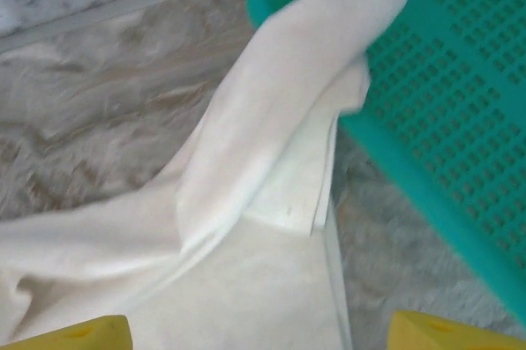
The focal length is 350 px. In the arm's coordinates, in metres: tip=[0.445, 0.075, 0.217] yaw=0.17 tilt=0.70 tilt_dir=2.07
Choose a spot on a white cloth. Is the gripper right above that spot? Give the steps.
White cloth: at (216, 258)
Going straight down, the gripper lands at: (324, 291)
Gap right in the image ≈ -0.093 m
Gap up in the image ≈ 0.029 m
Image right, in the arm's axes = (cos(yaw), sin(yaw)) = (cos(0.17), sin(0.17)) = (0.986, 0.169)
Image up, in the arm's axes = (-sin(yaw), cos(yaw)) = (-0.169, 0.986)
Move = gap right × image right + gap up × image up = -0.093 × (0.986, 0.169) + 0.029 × (-0.169, 0.986) = (-0.097, 0.013) m
Target = tip + move = (0.445, 0.075) + (-0.097, 0.013) = (0.348, 0.088) m
Length of the move = √((-0.097)² + 0.013²) = 0.098 m
Lined up (within 0.02 m)? 0.098 ≥ 0.02, so no
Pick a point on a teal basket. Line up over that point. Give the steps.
Teal basket: at (446, 123)
Going straight down, the gripper lands at: (324, 291)
Gap right in the image ≈ 0.104 m
Gap up in the image ≈ 0.127 m
Image right, in the arm's axes = (cos(yaw), sin(yaw)) = (cos(0.17), sin(0.17)) = (0.986, 0.169)
Image up, in the arm's axes = (-sin(yaw), cos(yaw)) = (-0.169, 0.986)
Move = gap right × image right + gap up × image up = 0.104 × (0.986, 0.169) + 0.127 × (-0.169, 0.986) = (0.081, 0.143) m
Target = tip + move = (0.445, 0.075) + (0.081, 0.143) = (0.526, 0.218) m
Length of the move = √(0.081² + 0.143²) = 0.164 m
Already lined up (within 0.02 m)? 0.164 ≥ 0.02, so no
